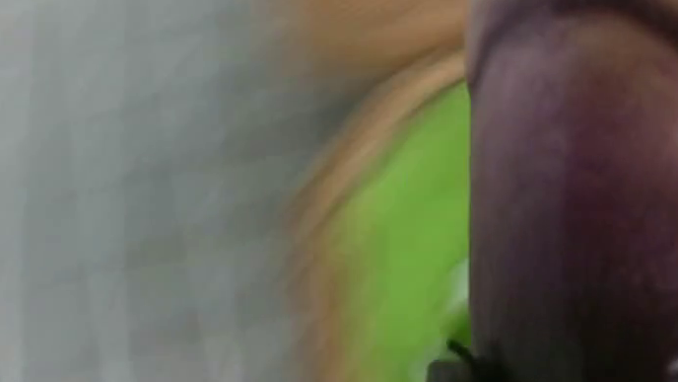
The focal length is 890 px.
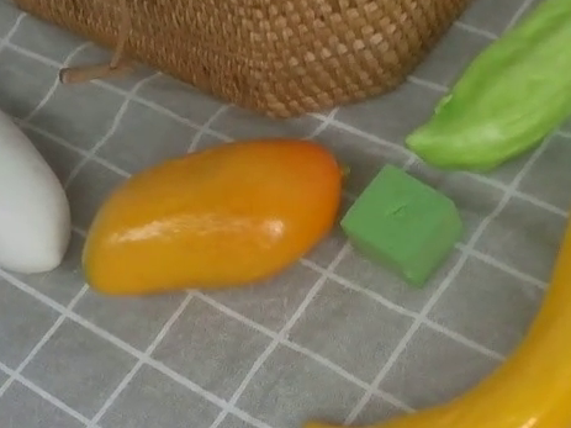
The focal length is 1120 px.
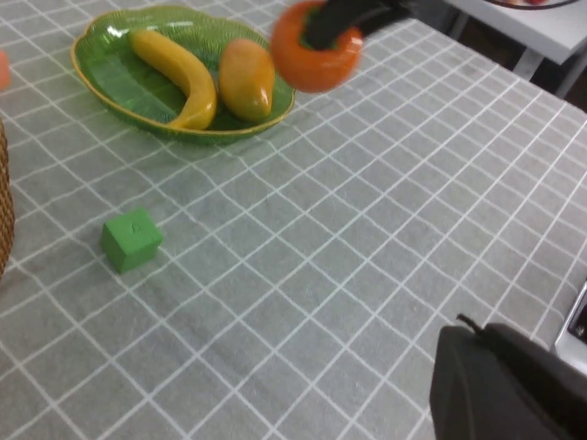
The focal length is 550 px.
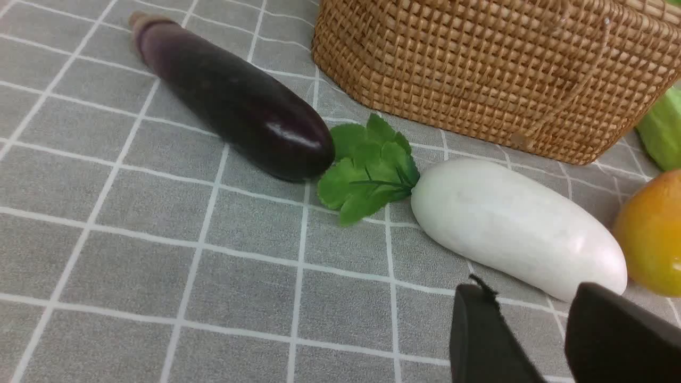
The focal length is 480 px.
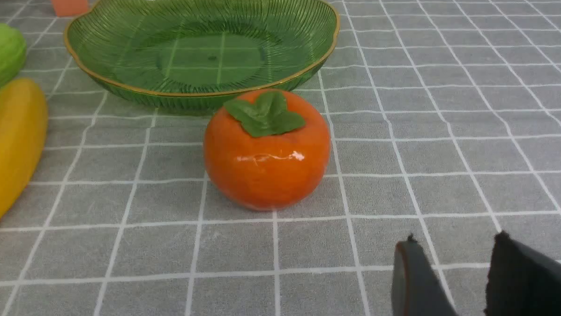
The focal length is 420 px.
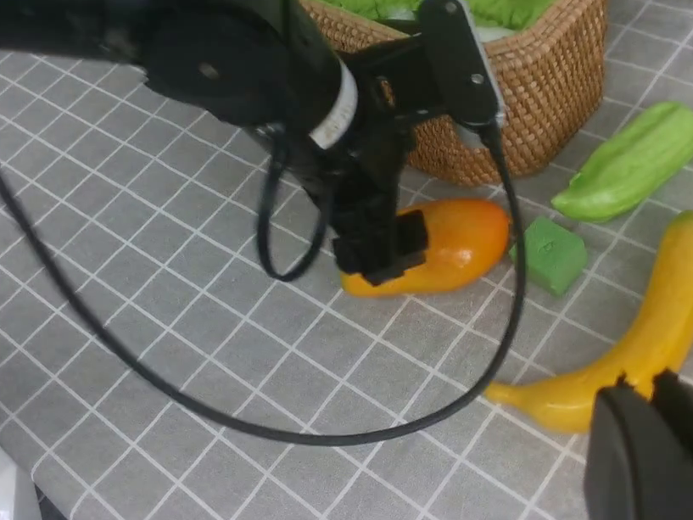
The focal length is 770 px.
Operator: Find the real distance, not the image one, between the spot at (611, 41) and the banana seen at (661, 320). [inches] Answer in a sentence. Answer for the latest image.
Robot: The Euclidean distance from the spot at (611, 41) to the banana seen at (661, 320) measures 11.8 inches.
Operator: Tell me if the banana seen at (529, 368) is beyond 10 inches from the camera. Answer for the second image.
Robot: yes
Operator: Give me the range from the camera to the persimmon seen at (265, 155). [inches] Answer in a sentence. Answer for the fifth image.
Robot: The camera sees the persimmon seen at (265, 155) at a depth of 9.5 inches.
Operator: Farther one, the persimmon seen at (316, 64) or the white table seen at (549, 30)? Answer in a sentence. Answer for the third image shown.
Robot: In terms of distance to the camera, between the persimmon seen at (316, 64) and the white table seen at (549, 30) the larger belongs to the white table.
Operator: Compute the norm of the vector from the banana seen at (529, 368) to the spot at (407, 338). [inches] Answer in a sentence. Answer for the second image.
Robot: The straight-line distance between the banana seen at (529, 368) and the spot at (407, 338) is 2.6 inches.
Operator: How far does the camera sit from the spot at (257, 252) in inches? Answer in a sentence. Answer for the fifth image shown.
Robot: The camera sees the spot at (257, 252) at a depth of 10.0 inches.
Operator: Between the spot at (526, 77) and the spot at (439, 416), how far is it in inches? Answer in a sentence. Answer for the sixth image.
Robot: The distance separating the spot at (439, 416) and the spot at (526, 77) is roughly 9.0 inches.
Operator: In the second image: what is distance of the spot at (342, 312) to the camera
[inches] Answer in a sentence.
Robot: Seen from the camera, the spot at (342, 312) lies at a depth of 20.1 inches.
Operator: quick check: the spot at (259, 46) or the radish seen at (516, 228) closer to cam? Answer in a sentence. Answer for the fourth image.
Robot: Out of the spot at (259, 46) and the radish seen at (516, 228), closest to the camera is the radish seen at (516, 228).
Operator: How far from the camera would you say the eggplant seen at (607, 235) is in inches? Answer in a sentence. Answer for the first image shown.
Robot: Relative to the camera, the eggplant seen at (607, 235) sits at a depth of 3.6 inches.
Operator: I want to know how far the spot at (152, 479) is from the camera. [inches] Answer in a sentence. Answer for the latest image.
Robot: The spot at (152, 479) lies at roughly 20.6 inches from the camera.
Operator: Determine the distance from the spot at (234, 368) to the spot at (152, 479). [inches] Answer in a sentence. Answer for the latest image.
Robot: Measured point to point, the spot at (234, 368) and the spot at (152, 479) are 3.7 inches apart.
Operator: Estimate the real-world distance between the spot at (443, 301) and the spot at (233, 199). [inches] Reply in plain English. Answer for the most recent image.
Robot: Straight-line distance, the spot at (443, 301) to the spot at (233, 199): 8.4 inches.
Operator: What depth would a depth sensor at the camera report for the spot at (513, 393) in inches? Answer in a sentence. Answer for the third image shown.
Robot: The range from the camera to the spot at (513, 393) is 3.5 inches.
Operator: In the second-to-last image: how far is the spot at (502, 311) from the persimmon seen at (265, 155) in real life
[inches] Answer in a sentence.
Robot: Between the persimmon seen at (265, 155) and the spot at (502, 311), the distance is 6.3 inches.
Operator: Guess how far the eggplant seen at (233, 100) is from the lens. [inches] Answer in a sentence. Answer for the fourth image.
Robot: The eggplant seen at (233, 100) sits 9.9 inches from the camera.
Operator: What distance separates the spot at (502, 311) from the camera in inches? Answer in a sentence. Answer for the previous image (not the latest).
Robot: As far as I can tell, the spot at (502, 311) is 3.9 inches from the camera.
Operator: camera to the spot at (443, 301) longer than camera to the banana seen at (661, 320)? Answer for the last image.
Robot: yes
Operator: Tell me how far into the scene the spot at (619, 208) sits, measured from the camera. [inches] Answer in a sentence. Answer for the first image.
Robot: The depth at the spot at (619, 208) is 3.7 inches.
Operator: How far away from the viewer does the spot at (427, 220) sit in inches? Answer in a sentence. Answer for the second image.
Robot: Measured from the camera, the spot at (427, 220) is 19.3 inches away.
